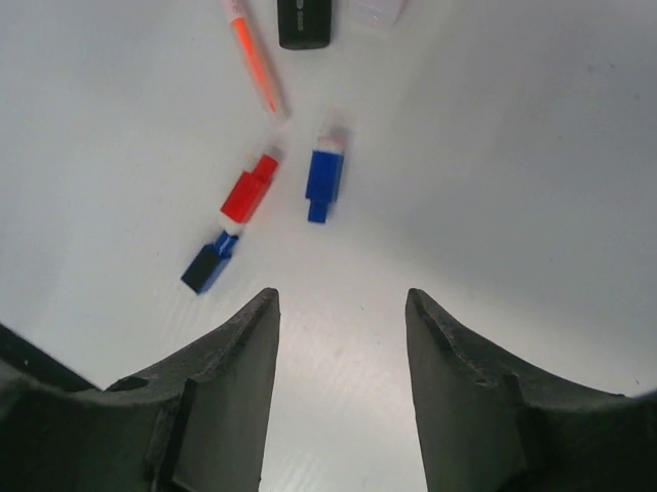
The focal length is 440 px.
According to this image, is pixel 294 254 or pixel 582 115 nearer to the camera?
pixel 582 115

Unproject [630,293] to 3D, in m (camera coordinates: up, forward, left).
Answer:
(-0.020, 0.181, -0.129)

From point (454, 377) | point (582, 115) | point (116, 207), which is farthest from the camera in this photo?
point (116, 207)

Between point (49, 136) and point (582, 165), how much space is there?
10.81 inches

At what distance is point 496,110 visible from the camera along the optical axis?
18.9 centimetres

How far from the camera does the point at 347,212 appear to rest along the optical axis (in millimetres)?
212

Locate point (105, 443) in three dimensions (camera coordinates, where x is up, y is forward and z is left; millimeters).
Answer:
(-21, 47, 24)

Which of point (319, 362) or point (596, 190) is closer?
point (596, 190)

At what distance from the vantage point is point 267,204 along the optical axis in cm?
22.2

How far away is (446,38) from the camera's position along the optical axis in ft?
0.627

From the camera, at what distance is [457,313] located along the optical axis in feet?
0.664

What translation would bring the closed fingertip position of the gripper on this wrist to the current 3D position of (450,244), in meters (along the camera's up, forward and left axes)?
(0.018, 0.051, -0.051)

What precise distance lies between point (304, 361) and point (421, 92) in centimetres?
14.1

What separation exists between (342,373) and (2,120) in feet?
0.790

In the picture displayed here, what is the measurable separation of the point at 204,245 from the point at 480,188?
0.443ft

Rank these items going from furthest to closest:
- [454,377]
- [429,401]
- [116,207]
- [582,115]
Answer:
1. [116,207]
2. [582,115]
3. [429,401]
4. [454,377]

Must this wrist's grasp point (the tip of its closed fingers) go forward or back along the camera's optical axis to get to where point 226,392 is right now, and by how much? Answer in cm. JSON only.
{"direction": "back", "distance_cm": 6.8}

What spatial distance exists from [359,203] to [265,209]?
0.048m

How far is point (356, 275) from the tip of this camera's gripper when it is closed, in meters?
0.065

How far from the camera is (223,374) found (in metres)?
0.080

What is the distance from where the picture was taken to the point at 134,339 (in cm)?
25.2

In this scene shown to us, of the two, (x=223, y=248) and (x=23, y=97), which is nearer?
(x=223, y=248)

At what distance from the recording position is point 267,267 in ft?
0.741

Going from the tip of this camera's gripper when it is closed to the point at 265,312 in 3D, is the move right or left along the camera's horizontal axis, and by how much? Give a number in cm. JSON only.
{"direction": "left", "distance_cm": 2.2}

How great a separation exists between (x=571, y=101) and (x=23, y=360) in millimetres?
331

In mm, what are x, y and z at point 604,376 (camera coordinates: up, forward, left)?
(-57, 188, -121)

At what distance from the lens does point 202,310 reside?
0.239m
